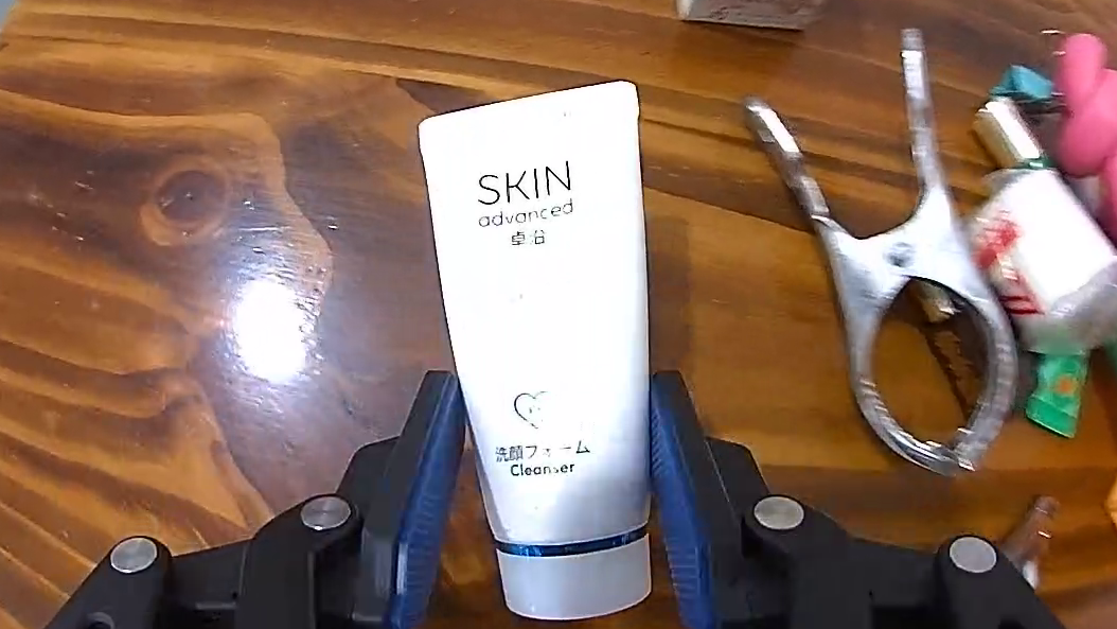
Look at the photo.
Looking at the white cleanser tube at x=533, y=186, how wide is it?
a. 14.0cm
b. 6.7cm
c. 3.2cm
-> c
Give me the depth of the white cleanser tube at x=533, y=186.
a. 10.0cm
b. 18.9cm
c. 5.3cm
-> a
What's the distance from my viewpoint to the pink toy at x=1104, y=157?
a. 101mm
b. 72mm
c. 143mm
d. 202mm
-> c
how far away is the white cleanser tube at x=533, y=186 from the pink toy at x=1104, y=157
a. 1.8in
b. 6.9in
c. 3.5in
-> b
